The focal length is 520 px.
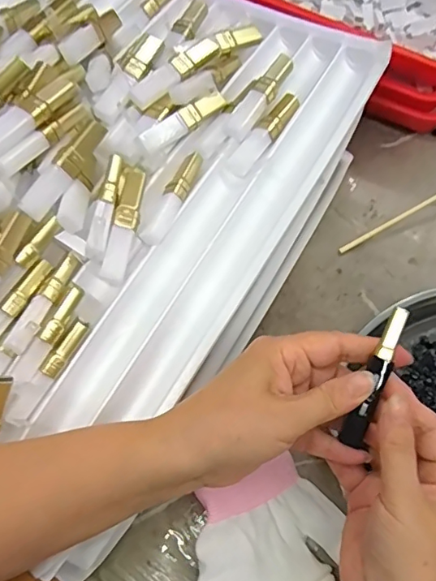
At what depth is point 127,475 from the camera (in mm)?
259

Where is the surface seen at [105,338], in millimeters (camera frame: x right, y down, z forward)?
(-69, 33, 337)

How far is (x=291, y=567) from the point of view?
0.315 meters

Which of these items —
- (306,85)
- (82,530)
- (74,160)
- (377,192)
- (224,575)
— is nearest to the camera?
(82,530)

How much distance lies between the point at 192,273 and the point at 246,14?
0.748 ft

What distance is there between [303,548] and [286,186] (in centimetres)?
24.8

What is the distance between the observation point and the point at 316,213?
1.432ft

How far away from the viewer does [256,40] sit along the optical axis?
43.5cm

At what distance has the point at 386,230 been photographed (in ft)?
1.428

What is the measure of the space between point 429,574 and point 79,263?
278 millimetres

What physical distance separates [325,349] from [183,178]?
0.162 m

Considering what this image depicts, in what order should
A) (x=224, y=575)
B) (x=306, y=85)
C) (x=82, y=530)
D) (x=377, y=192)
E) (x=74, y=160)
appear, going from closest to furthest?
1. (x=82, y=530)
2. (x=224, y=575)
3. (x=74, y=160)
4. (x=306, y=85)
5. (x=377, y=192)

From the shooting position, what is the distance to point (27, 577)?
1.075ft

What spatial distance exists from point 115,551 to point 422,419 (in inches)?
9.11

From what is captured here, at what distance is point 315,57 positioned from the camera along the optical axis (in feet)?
1.381

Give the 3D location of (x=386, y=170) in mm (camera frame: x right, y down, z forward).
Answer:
(151, -104, 466)

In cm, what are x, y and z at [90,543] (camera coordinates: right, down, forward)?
(-8.2, 16.4, 32.4)

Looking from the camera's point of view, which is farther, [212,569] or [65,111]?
[65,111]

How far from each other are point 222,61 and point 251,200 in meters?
0.117

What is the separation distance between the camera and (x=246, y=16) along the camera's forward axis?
445 millimetres

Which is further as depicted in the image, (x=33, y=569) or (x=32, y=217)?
(x=32, y=217)

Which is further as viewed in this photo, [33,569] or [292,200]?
[292,200]

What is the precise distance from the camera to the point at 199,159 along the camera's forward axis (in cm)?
38.4
